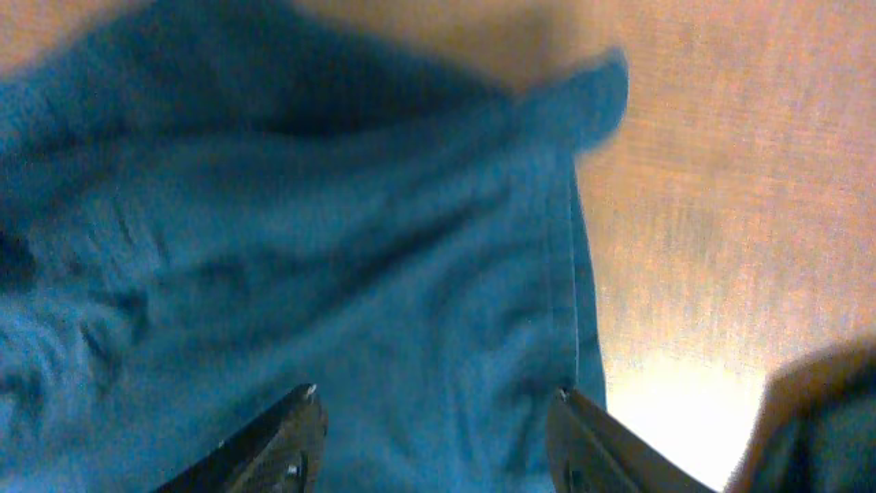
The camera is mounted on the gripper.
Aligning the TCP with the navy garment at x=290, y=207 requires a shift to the left.
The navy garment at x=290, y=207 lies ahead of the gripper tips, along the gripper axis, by 15 cm.
